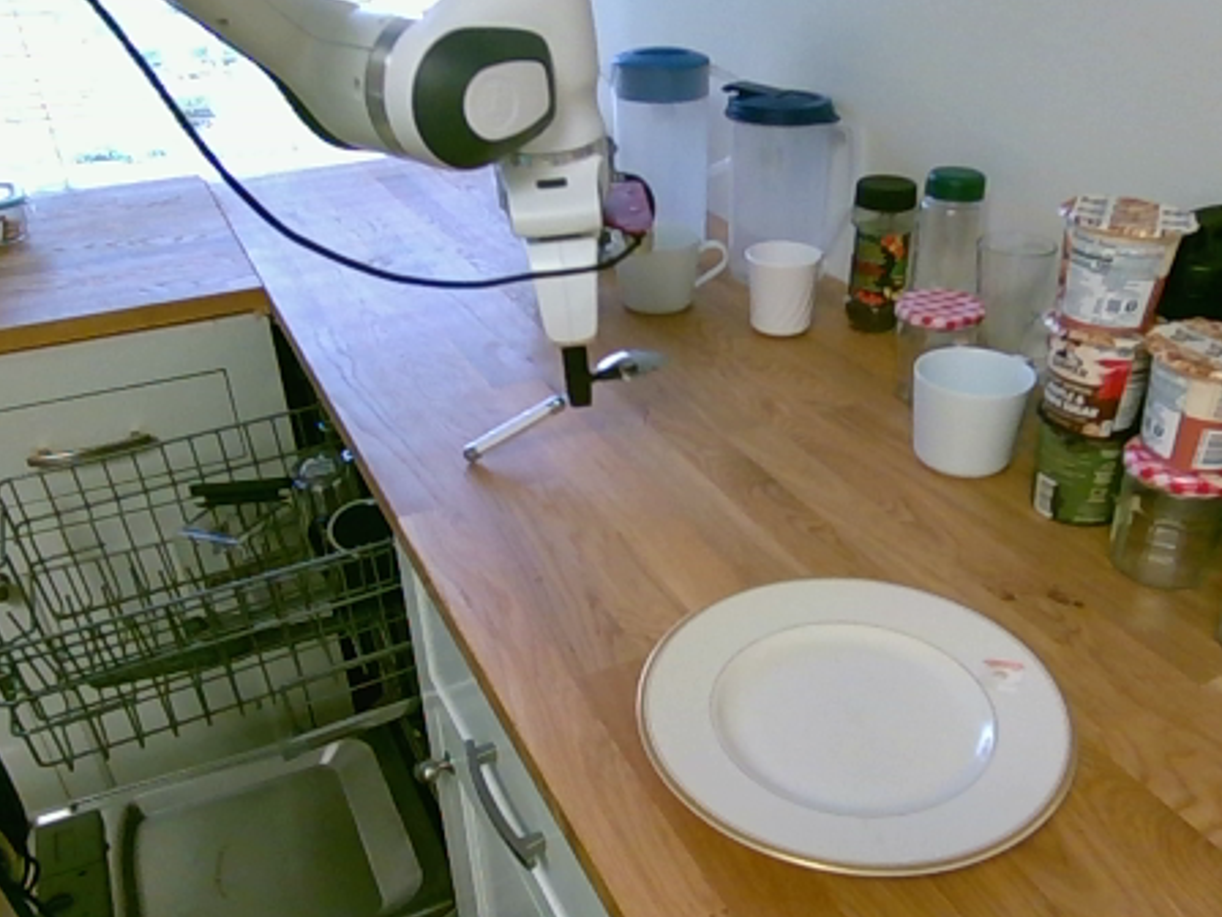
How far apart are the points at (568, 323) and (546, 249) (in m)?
0.05
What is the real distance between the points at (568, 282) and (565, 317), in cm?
2.6
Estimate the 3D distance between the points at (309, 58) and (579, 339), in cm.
25.2
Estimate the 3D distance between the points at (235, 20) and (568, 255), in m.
0.24
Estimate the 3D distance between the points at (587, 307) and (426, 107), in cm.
17.0
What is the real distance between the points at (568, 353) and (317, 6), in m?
0.30
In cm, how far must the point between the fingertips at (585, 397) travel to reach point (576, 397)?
1.2
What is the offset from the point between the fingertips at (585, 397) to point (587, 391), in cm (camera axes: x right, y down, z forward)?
0.4, -0.3, -1.3
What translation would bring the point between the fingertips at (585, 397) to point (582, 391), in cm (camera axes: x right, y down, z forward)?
-0.1, -0.3, -1.4
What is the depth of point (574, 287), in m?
0.74
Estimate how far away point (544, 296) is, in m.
0.74
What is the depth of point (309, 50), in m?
0.68
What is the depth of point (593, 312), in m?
0.75
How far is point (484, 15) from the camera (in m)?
0.66
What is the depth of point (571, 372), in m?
0.87
